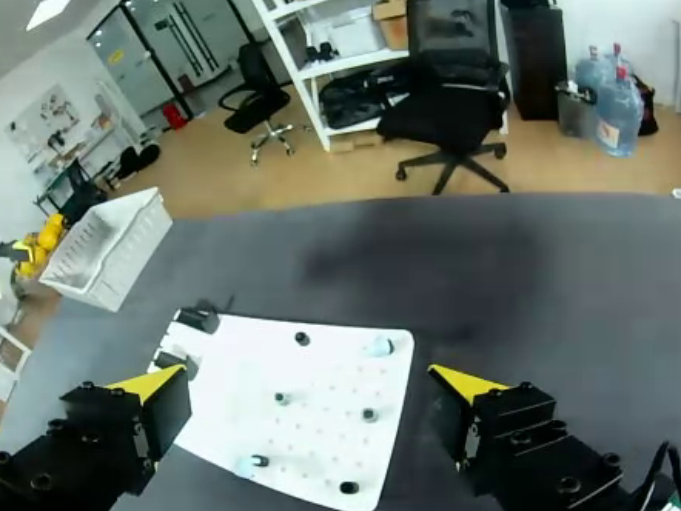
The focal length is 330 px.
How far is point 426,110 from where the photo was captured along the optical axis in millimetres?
1264

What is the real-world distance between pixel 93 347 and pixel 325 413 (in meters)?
0.435

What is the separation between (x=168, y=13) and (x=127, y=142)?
203.8 cm

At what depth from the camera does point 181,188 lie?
2574 mm

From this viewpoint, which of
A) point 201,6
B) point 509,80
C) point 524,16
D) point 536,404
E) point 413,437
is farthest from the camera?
point 201,6

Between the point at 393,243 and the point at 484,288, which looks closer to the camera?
the point at 484,288

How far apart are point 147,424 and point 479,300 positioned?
10.67 inches

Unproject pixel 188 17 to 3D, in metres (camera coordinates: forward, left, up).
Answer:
(2.940, 1.826, 3.004)

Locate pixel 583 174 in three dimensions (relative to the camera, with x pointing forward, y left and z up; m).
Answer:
(1.240, -1.198, 0.394)

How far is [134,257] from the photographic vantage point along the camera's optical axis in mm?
490

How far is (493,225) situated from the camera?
12.67 inches

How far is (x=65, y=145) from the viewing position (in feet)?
9.854

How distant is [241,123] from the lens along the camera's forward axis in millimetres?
2077

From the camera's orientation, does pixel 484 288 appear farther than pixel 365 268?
No

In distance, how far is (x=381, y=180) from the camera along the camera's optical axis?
5.560 feet

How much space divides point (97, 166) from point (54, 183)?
1179 millimetres

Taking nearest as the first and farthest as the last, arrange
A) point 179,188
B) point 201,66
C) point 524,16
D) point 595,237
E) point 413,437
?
point 413,437 < point 595,237 < point 524,16 < point 179,188 < point 201,66

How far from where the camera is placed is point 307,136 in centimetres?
235.7

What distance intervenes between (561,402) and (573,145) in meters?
1.791

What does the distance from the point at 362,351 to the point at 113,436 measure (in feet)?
0.774

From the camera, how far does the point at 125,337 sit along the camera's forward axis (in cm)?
40.0

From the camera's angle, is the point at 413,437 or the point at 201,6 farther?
the point at 201,6

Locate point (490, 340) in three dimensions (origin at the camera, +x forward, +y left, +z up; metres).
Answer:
(0.246, -0.126, -0.070)
